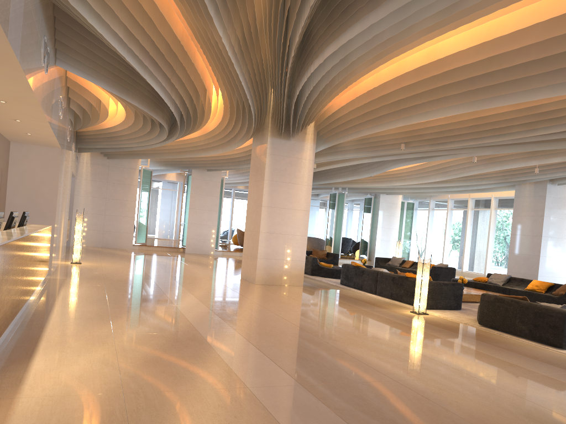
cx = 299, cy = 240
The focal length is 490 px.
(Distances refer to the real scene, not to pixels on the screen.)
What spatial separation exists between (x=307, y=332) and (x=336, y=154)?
803 centimetres

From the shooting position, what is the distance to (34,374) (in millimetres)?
4027

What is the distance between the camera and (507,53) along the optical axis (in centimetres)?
641

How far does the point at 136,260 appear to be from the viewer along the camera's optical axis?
15008mm

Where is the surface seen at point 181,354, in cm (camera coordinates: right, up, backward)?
(-122, -117, -504)

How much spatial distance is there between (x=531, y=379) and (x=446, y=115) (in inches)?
183

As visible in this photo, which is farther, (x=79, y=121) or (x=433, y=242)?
(x=433, y=242)

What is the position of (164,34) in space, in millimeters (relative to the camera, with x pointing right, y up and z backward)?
(-1839, 2806, -6677)

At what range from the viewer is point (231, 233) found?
94.8 ft

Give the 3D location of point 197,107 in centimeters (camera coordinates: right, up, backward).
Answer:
(-219, 284, -1048)

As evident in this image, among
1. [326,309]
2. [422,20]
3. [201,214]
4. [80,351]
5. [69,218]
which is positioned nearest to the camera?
[80,351]

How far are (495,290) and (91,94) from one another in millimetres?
11592

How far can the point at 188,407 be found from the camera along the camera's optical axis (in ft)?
11.9

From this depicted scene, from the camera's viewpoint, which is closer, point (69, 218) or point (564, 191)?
point (564, 191)

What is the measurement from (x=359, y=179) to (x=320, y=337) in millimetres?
15110

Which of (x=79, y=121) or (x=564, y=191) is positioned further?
(x=564, y=191)

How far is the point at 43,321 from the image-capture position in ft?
19.5

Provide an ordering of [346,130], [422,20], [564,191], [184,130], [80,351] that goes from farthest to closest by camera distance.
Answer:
[564,191] > [184,130] > [346,130] > [422,20] > [80,351]

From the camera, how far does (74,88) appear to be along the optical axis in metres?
10.1

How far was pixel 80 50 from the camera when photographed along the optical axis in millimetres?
7390

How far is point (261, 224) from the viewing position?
1166 cm

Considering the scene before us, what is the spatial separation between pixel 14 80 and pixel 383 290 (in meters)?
8.43

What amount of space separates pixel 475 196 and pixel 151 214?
55.7ft
